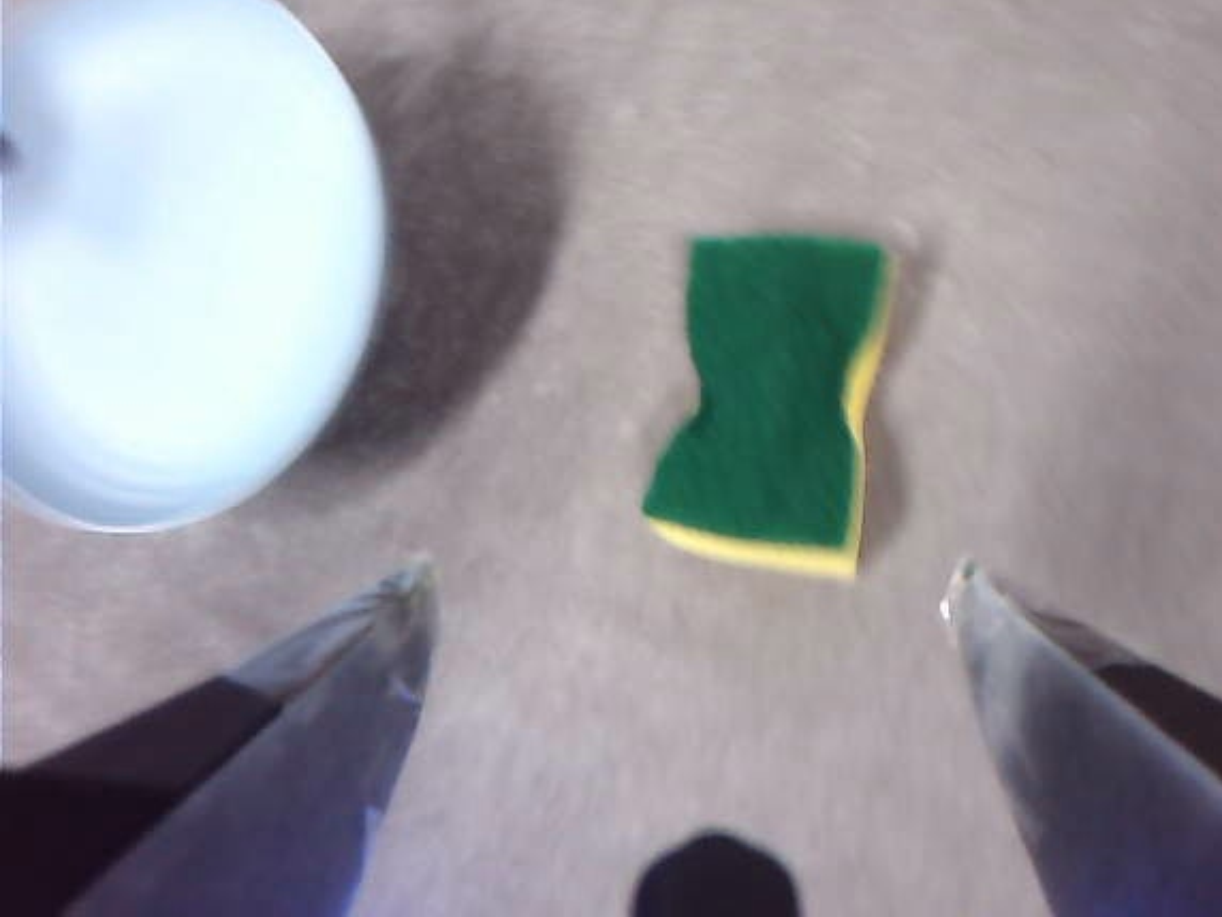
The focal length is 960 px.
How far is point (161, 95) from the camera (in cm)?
37.0
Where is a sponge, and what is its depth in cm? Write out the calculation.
Position in the image: (757, 484)
Edge pixels: (746, 564), (788, 233)
Span in pixels = sqrt((788 - 746)^2 + (564 - 233)^2) = 334 px
True span: about 10.7 cm
Distance = focal length * true span / span in pixels = 960 * 10.7 / 334 = 30.8 cm
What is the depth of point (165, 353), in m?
0.38
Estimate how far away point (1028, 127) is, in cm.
33.1
